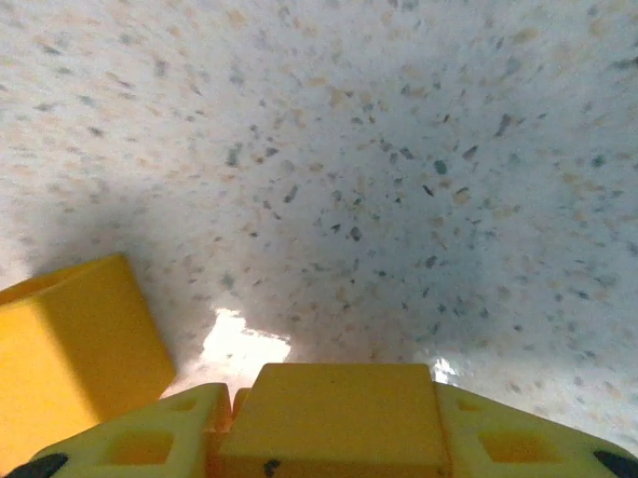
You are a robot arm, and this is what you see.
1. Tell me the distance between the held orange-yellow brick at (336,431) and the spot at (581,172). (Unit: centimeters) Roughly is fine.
About 7 cm.
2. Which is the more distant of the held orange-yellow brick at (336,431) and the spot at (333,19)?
The spot at (333,19).
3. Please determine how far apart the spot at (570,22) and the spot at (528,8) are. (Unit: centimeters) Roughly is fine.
About 1 cm.
